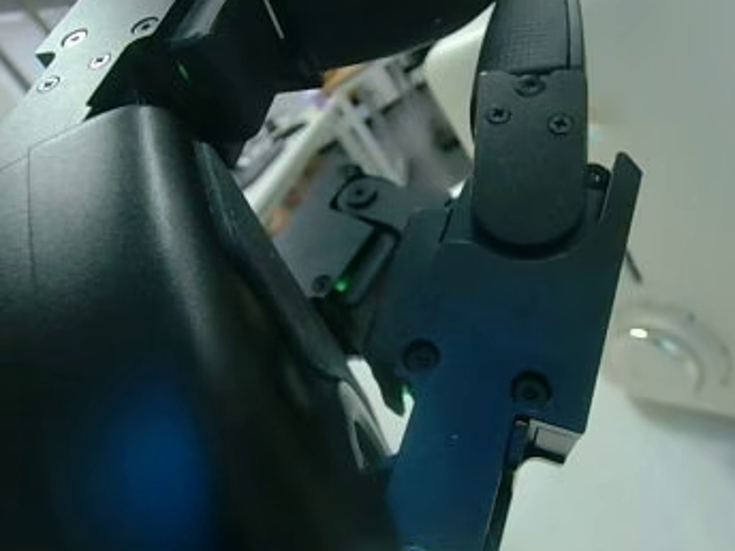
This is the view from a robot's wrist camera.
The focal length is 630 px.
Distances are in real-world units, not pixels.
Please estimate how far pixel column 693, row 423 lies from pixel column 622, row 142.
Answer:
roughly 12.7 cm
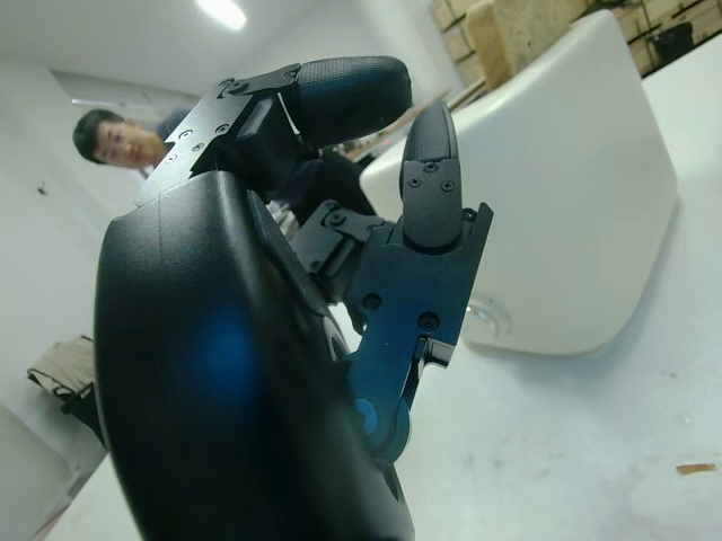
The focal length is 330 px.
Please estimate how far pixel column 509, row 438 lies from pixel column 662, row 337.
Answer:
roughly 10.9 cm
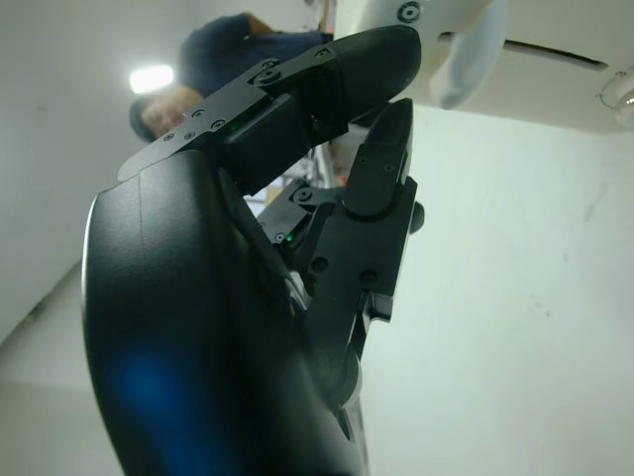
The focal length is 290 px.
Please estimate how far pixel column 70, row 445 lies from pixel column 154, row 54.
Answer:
roughly 381.7 cm
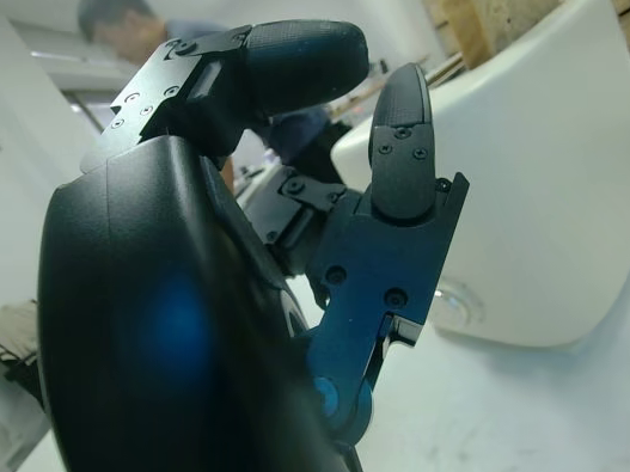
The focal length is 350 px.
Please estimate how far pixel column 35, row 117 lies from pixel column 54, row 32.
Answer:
roughly 100.3 cm
